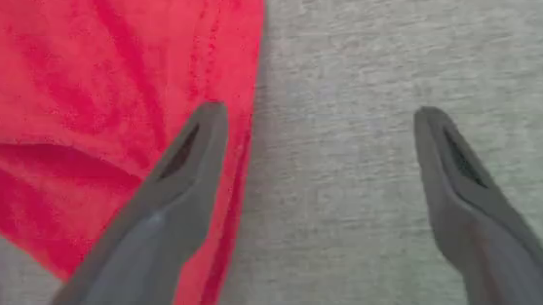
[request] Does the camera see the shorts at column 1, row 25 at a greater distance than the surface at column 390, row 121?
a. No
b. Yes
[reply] b
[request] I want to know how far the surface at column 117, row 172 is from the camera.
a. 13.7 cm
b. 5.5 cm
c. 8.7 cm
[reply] a
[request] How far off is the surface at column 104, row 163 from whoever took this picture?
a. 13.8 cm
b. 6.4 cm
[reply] a
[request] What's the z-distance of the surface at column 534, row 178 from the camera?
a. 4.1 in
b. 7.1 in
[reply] a
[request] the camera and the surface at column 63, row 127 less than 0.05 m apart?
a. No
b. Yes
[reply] a
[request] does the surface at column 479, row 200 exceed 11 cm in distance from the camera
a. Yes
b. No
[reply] b
